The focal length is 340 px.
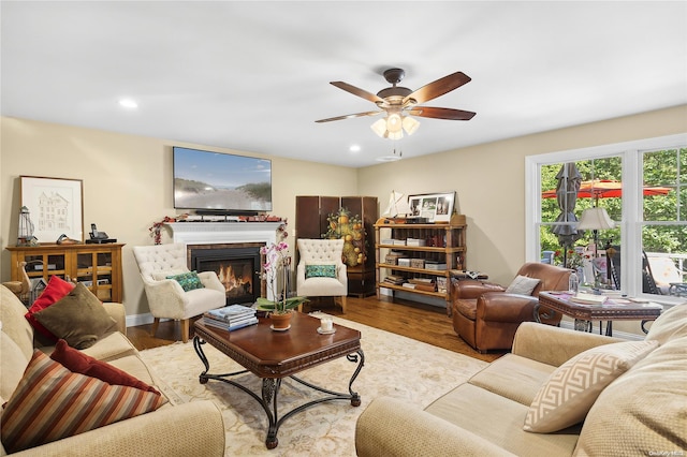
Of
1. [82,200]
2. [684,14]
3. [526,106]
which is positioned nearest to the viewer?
[684,14]

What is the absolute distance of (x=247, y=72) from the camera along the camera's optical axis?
2.56 metres

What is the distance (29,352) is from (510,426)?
2443 mm

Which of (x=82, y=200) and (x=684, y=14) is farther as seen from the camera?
(x=82, y=200)

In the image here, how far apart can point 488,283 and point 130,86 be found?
14.0 feet

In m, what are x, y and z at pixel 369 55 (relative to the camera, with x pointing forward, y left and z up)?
(2.29, -0.18, 1.17)

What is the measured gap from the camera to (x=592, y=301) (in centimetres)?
258

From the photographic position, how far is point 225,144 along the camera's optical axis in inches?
187

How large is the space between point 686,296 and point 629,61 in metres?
2.55

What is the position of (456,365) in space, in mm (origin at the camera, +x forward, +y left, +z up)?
(2988, -1002, -1211)

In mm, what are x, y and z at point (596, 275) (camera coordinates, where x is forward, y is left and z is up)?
(3398, -2544, -470)

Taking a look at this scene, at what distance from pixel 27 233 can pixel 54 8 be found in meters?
2.68

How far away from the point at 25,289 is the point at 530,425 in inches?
156

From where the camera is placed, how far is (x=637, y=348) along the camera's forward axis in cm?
127

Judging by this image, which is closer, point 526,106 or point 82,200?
point 526,106

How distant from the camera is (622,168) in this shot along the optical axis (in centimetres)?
369

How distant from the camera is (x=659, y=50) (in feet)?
7.34

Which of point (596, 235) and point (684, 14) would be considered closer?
point (684, 14)

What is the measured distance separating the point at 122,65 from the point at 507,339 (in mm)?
3955

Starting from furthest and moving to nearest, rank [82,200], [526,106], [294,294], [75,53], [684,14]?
[294,294]
[82,200]
[526,106]
[75,53]
[684,14]

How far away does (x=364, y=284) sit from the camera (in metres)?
5.98

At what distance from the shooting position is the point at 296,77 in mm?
2645

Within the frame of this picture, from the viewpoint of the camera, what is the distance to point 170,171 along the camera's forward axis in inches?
179
